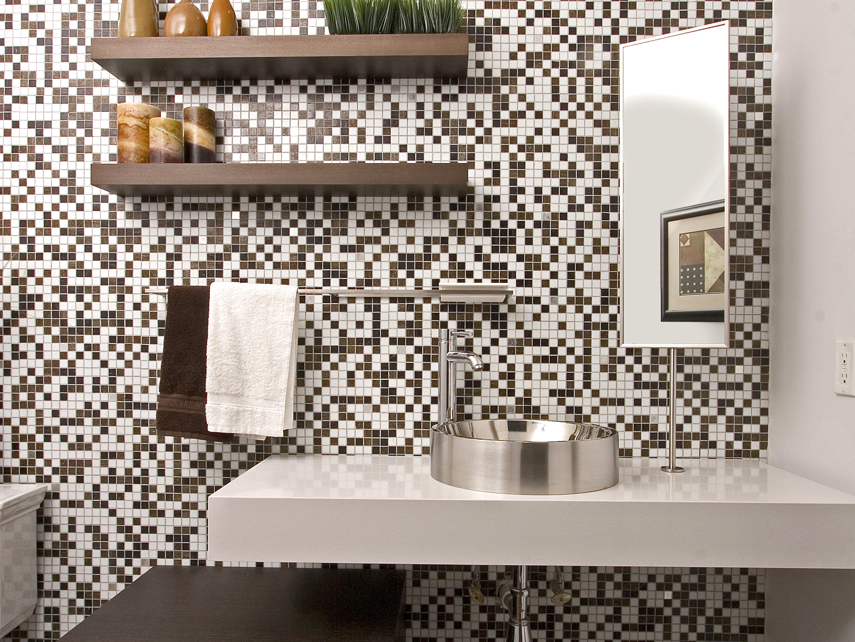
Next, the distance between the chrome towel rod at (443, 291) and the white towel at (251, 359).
Approximately 0.49 m.
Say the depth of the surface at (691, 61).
Approximately 1.76 m.
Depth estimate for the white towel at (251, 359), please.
Approximately 1.84 m.
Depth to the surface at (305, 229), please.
Approximately 1.96 m.
